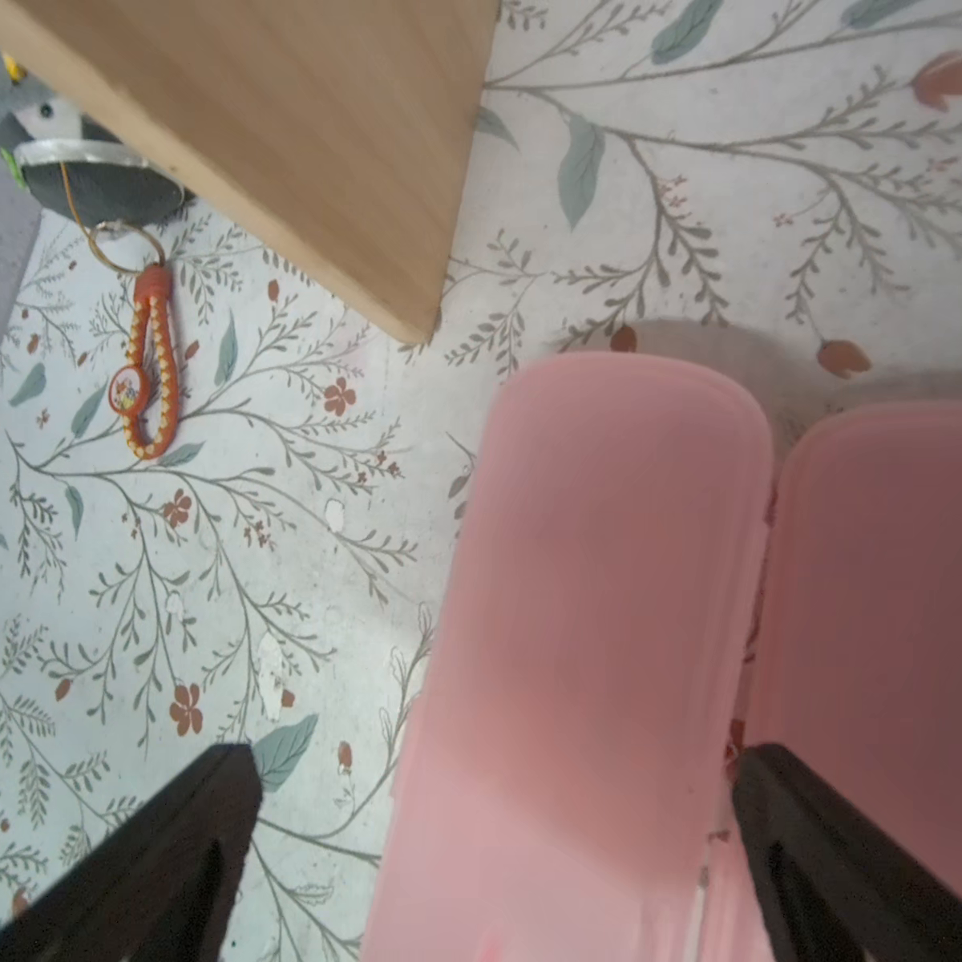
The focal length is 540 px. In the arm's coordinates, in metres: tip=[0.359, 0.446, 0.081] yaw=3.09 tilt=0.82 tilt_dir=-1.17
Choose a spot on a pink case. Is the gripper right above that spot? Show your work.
Pink case: at (559, 783)
Going straight down, the gripper lands at: (589, 725)
Error right in the image ~ -0.009 m
Error up in the image ~ -0.014 m
Image right, in the arm's axes = (cos(yaw), sin(yaw)) = (cos(3.09), sin(3.09)) = (-0.999, 0.052)
Image up, in the arm's axes = (-sin(yaw), cos(yaw)) = (-0.052, -0.999)
Move = error right * image right + error up * image up = -0.009 * (-0.999, 0.052) + (-0.014) * (-0.052, -0.999) = (0.010, 0.014) m
Goal = tip + move = (0.359, 0.446) + (0.010, 0.014) = (0.369, 0.460) m
Distance to move = sqrt(0.010**2 + 0.014**2) = 0.017 m
Lined up (within 0.02 m)? 0.017 < 0.02, so yes
